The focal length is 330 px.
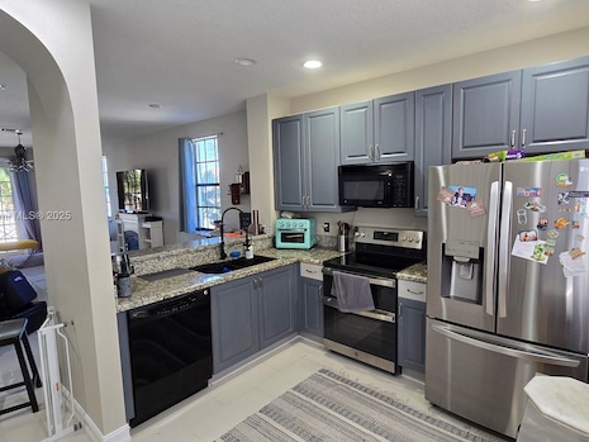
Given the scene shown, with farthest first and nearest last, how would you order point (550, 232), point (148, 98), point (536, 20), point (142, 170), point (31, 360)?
point (142, 170) > point (148, 98) > point (31, 360) > point (536, 20) > point (550, 232)

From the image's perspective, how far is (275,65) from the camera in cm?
279

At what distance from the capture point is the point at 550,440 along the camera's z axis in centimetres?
95

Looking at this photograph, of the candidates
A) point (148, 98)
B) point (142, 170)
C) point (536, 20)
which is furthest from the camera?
point (142, 170)

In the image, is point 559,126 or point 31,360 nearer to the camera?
point 559,126

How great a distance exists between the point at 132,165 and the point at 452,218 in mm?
6700

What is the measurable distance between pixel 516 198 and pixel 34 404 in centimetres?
351

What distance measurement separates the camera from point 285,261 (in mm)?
3178

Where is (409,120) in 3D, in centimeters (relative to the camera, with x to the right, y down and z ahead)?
(98, -85, 267)

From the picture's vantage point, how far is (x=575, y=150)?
194 centimetres

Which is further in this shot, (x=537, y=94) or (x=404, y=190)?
(x=404, y=190)

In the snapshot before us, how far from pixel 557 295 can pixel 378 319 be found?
130 centimetres

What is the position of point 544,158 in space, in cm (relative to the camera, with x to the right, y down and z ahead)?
(148, -37, 182)

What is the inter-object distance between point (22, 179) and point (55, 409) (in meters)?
7.06

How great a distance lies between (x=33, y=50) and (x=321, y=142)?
7.34 feet

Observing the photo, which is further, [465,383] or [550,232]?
[465,383]

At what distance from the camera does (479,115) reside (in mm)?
2290

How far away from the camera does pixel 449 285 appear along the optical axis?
2156 mm

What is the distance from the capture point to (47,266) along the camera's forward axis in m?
2.65

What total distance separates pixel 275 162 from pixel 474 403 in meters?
2.85

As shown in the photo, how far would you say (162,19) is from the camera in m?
2.02

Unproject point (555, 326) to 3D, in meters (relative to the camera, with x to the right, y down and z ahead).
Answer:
(1.48, 0.59, 1.75)

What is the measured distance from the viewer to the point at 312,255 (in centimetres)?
337
